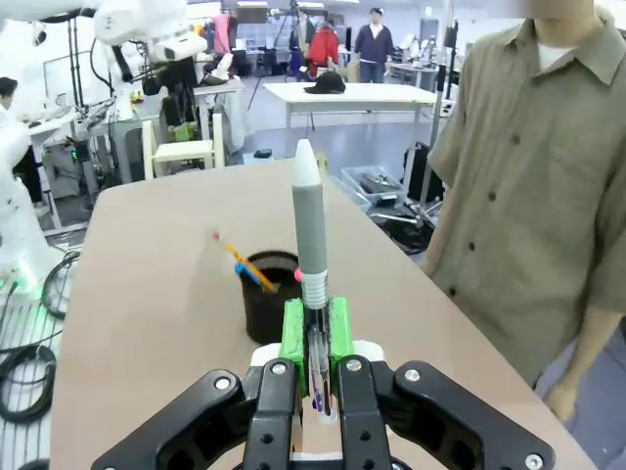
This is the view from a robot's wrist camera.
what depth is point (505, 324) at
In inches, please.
19.6
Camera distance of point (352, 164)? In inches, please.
130.2
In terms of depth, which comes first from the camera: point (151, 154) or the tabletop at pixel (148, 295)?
tabletop at pixel (148, 295)
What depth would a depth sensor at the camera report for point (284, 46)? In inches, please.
190.9
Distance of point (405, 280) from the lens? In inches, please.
22.3
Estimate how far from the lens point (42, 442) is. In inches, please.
15.2
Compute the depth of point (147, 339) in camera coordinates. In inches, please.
17.3
